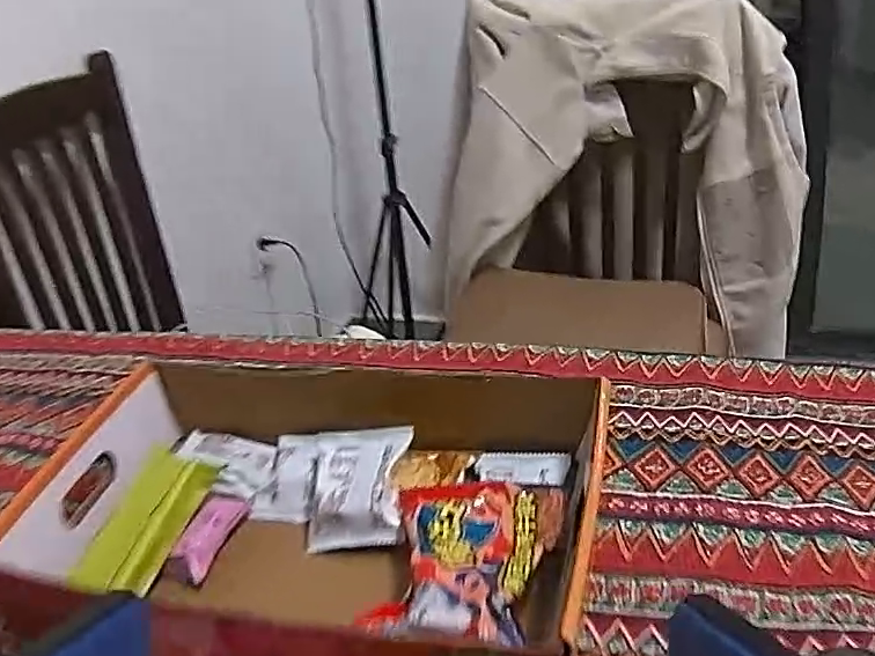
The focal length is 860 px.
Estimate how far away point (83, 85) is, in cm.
114.3
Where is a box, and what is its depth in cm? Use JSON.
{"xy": [291, 590], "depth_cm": 49.0}
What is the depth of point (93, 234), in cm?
119.4
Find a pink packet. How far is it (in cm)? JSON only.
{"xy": [188, 559], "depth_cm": 49.0}
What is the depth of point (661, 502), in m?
0.521
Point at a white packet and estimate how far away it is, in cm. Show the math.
Pixel: (354, 496)
Edge pixels: (315, 484), (397, 494)
Apparent size = √((397 − 315)² + (494 − 484)²) = 83 px
True size ≈ 5.3 cm
Distance = focal length × true size ÷ apparent size = 860 × 5.3 ÷ 83 = 54.9 cm
